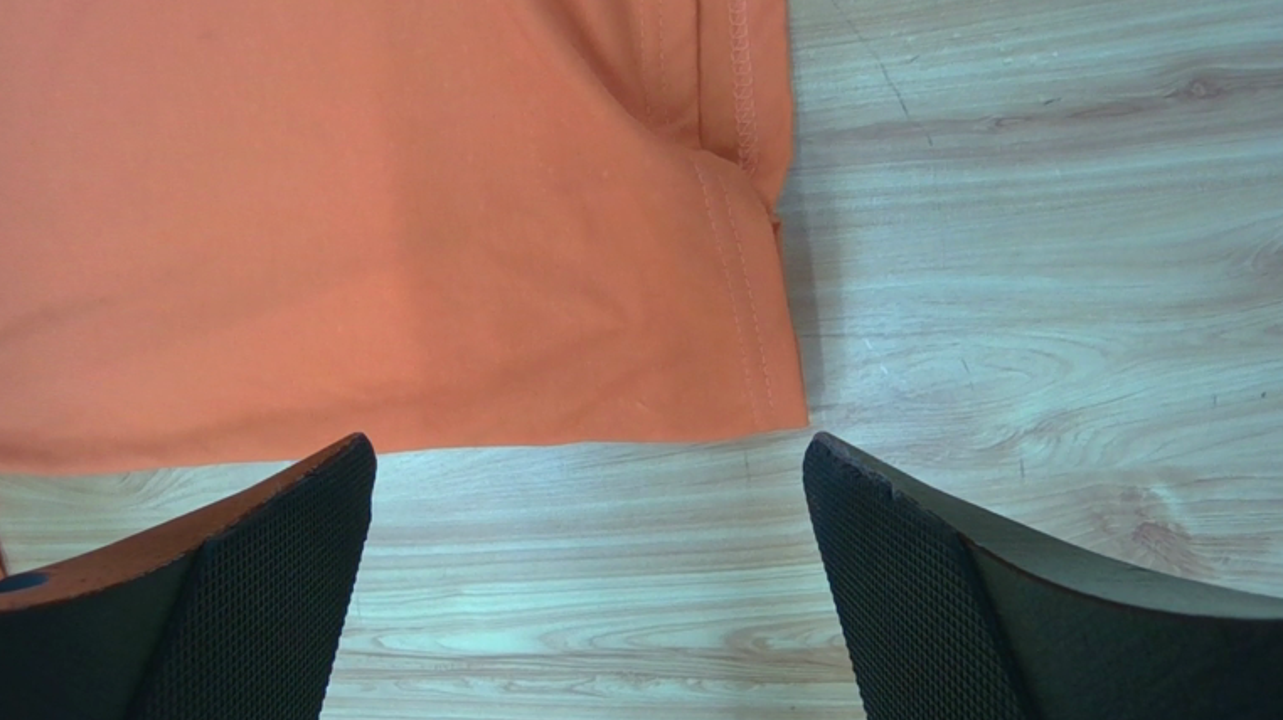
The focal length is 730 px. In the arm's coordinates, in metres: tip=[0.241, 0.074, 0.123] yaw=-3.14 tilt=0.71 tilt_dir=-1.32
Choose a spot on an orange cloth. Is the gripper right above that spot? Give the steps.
Orange cloth: pixel (312, 201)
Where the gripper would land: (659, 350)
Offset right in the picture ≈ -0.136 m
Offset up in the picture ≈ 0.052 m
Picture right, in the arm's axes = (cos(yaw), sin(yaw)) = (cos(-3.14), sin(-3.14)) = (-1.000, -0.002)
Picture up, in the arm's axes = (-sin(yaw), cos(yaw)) = (0.002, -1.000)
Move = offset right × picture right + offset up × picture up = -0.136 × (-1.000, -0.002) + 0.052 × (0.002, -1.000) = (0.136, -0.052) m
Target = tip + move = (0.241, 0.074) + (0.136, -0.052) = (0.377, 0.022) m
Length of the move = √(0.136² + (-0.052)²) = 0.146 m
Lined up (within 0.02 m)? 0.146 ≥ 0.02, so no
